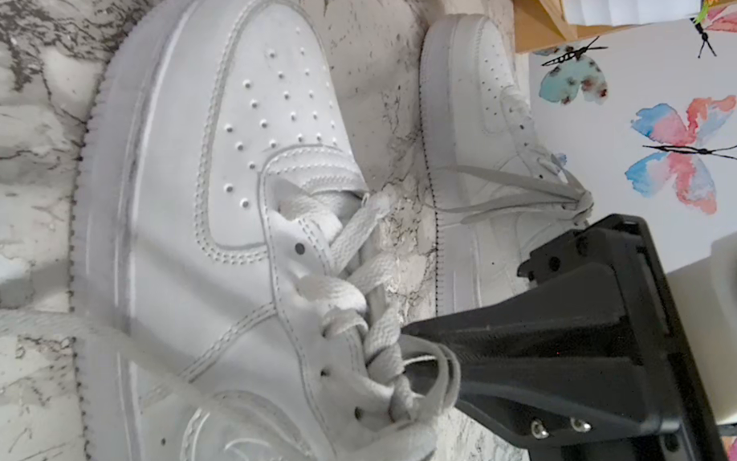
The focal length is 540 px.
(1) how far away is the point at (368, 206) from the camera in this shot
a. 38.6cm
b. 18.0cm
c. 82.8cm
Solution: b
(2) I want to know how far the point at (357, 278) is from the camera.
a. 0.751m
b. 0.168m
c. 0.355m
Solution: b
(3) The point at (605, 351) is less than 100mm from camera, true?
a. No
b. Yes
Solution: a
